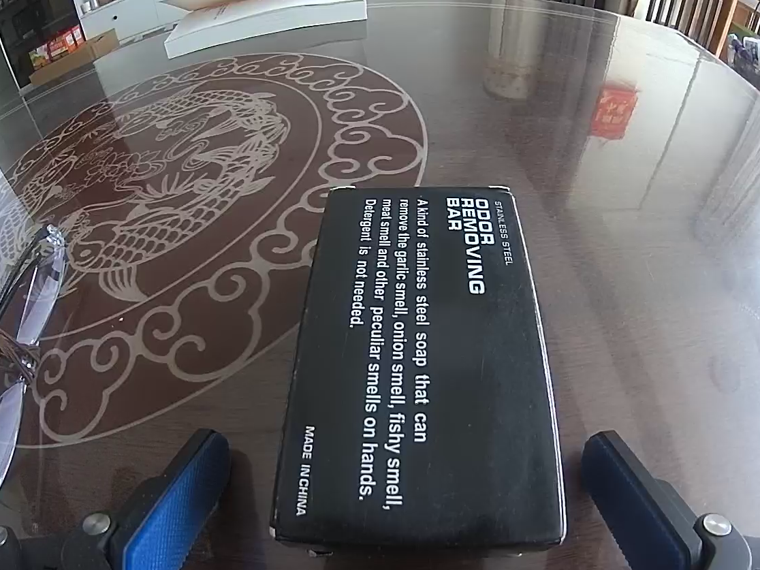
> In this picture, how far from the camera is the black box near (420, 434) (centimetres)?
8.1 cm, roughly.
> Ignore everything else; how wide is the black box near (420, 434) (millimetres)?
About 56 mm, judging by the image.
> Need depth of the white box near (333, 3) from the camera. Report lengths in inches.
It's about 12.5 in away.
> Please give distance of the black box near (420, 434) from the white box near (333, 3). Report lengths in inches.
That's roughly 15.9 in.
